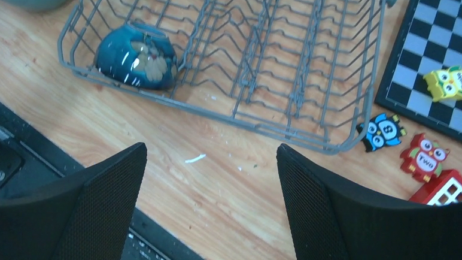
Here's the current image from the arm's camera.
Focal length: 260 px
forward TCP travel left to the blue floral bowl at pixel 136,59:
19.0 cm
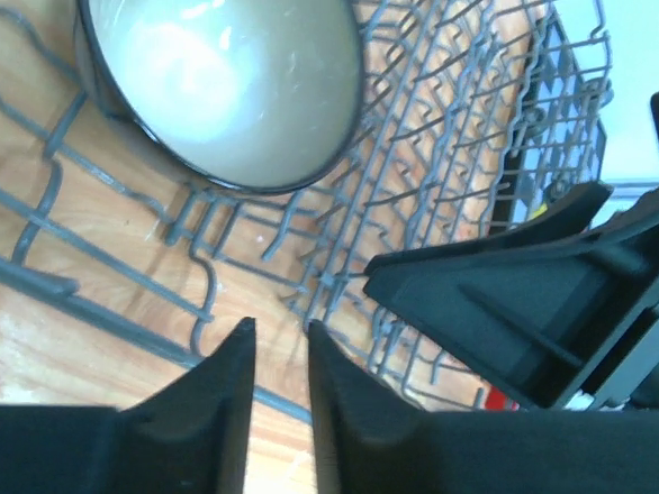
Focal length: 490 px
forward TCP travel left to the white bowl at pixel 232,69:
12.4 cm
